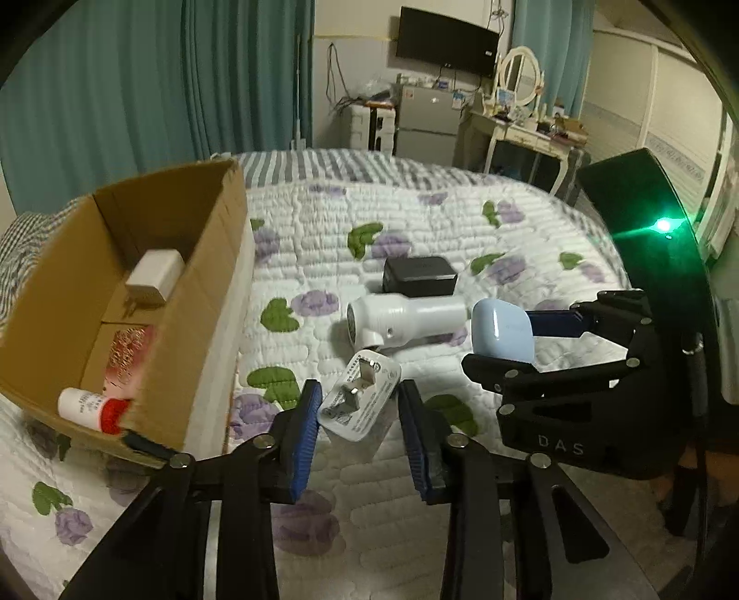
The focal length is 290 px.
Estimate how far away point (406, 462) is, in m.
0.18
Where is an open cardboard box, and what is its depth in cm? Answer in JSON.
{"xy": [199, 295], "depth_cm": 13.0}
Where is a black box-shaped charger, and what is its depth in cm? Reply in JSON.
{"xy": [418, 275], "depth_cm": 25.6}
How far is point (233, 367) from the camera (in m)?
0.18
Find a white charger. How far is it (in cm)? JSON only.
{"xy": [154, 274], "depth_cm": 21.4}
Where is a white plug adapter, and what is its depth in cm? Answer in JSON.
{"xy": [360, 396], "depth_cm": 11.2}
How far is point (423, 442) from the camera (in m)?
0.08
